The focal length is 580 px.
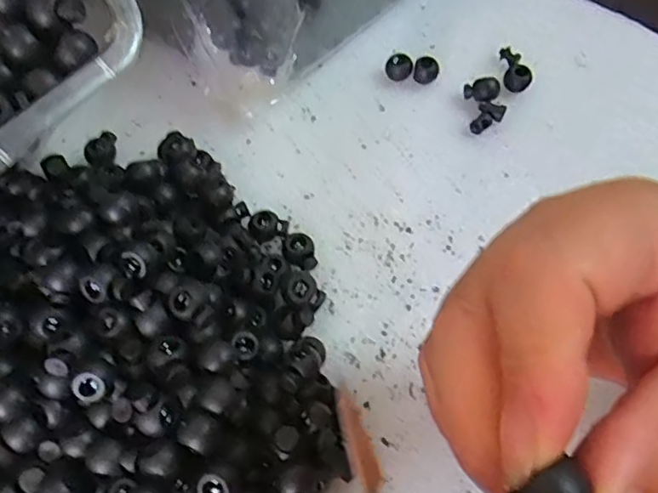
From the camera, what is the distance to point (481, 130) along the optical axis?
32.2cm

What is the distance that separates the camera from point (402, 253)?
0.945ft

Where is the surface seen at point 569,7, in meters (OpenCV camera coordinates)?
(0.151, -0.150, 0.365)

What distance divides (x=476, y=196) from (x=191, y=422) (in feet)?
0.598

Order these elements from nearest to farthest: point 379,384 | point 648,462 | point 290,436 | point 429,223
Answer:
point 648,462 → point 290,436 → point 379,384 → point 429,223

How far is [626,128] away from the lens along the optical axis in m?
0.335

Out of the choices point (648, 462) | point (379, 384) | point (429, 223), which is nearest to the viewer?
point (648, 462)

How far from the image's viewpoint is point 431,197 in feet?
0.998

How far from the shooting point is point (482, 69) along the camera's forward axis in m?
0.345

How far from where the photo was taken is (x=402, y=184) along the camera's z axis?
0.306 meters

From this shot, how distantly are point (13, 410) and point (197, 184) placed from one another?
121 mm

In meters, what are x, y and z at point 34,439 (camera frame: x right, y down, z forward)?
(-0.111, 0.073, 0.220)

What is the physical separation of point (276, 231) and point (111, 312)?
0.293 feet

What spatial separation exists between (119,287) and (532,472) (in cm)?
16.5

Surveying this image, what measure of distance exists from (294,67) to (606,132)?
18.2 centimetres

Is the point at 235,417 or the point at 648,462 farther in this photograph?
the point at 235,417

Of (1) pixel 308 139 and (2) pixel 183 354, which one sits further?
(1) pixel 308 139

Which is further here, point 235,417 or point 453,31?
point 453,31

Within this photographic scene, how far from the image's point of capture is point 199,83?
33.3 cm

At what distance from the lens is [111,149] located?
11.91 inches

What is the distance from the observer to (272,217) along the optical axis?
28.6cm

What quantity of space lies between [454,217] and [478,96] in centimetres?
7.9

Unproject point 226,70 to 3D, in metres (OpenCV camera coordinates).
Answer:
(-0.055, -0.095, 0.316)
